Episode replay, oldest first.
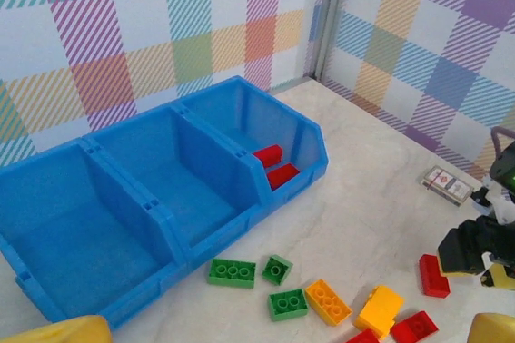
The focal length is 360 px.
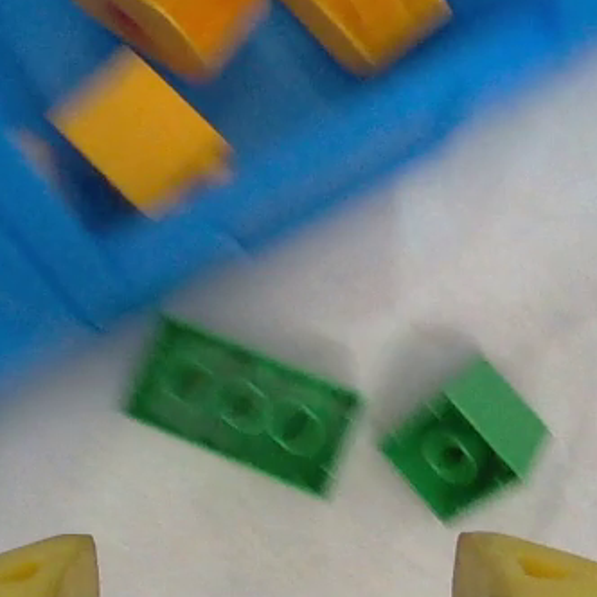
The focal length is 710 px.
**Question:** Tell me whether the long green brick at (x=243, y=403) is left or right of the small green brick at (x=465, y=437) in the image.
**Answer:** left

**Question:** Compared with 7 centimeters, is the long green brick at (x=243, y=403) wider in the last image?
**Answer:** no

